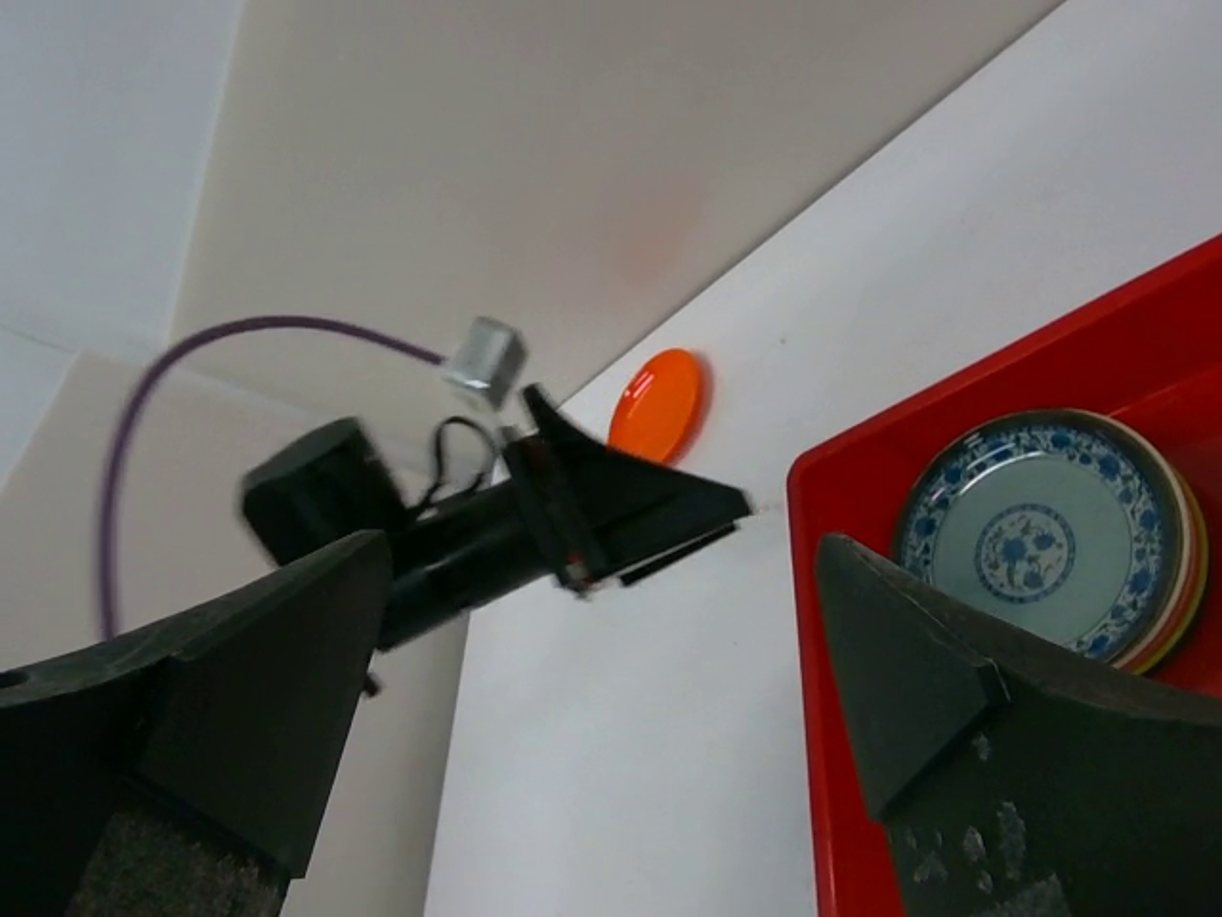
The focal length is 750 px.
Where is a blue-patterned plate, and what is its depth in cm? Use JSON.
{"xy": [1041, 520], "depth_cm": 38.7}
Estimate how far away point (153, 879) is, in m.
0.078
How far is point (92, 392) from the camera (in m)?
0.911
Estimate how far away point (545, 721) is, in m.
0.777
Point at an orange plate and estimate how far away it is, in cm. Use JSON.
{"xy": [659, 409], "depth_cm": 80.9}
